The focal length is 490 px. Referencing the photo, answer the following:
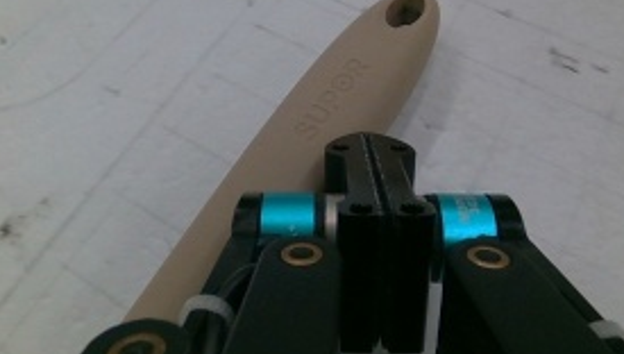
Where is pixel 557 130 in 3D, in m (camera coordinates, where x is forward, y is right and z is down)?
(0.120, 0.060, -0.012)

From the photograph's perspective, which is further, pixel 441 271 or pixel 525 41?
pixel 525 41

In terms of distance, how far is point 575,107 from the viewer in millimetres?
122

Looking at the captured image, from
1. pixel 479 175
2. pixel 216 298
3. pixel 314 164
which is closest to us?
pixel 216 298

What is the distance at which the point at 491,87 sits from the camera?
0.412 feet

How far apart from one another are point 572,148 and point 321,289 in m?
0.09

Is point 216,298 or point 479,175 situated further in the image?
point 479,175

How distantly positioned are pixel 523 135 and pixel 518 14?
1.57 inches

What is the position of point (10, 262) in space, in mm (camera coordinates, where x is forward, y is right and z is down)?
(108, -66, 18)

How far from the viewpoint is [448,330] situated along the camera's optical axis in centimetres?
7.0

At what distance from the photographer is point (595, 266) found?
105 millimetres

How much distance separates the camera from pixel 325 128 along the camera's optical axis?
94mm

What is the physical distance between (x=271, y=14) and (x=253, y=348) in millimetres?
106

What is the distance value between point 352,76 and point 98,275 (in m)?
0.07

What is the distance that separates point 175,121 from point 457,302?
0.08 meters

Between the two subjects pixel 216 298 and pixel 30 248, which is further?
pixel 30 248

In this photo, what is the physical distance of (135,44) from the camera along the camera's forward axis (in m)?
0.13

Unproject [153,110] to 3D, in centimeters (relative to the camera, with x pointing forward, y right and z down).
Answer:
(12.4, -4.0, -1.7)

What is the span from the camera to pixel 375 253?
0.07 m

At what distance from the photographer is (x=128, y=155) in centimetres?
11.9

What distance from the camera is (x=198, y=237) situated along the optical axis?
91 mm

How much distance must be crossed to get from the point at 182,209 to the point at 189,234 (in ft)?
0.06

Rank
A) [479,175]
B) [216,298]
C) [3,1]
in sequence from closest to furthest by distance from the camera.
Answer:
1. [216,298]
2. [479,175]
3. [3,1]
